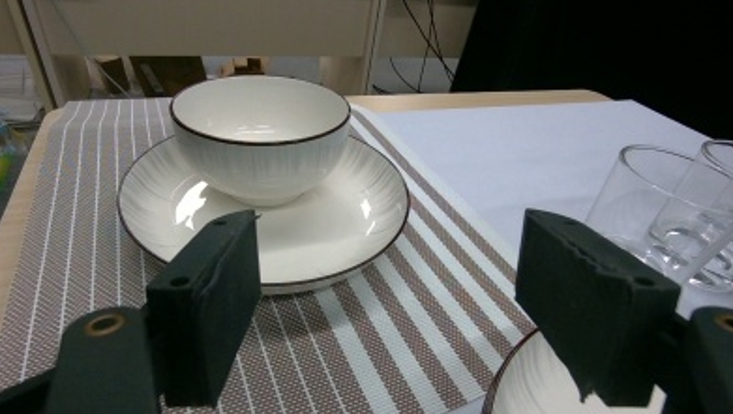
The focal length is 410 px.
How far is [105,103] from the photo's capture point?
1.415ft

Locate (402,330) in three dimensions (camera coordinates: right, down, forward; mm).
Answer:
(20, 69, 226)

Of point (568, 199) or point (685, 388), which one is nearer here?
point (685, 388)

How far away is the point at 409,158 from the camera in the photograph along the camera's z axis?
15.06 inches

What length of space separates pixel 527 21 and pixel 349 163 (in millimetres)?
1418

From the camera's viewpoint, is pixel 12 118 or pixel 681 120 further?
pixel 12 118

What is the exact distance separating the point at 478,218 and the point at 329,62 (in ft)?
6.64

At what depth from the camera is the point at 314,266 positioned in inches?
9.68

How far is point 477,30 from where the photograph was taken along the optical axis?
158.8 centimetres

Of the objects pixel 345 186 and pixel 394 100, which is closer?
pixel 345 186

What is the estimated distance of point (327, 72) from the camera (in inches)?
86.85

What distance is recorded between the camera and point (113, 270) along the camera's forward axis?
230 mm

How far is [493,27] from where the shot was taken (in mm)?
1562

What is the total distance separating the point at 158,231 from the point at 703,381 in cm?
25.0

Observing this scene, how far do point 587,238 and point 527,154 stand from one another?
1.206 ft

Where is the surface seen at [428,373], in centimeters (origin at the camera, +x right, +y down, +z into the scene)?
(3.1, 8.5, 20.7)

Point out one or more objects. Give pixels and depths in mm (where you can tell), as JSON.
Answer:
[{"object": "white bowl", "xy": [261, 137]}, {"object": "white plate", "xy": [334, 235], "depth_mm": 272}]

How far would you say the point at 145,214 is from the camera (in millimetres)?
243
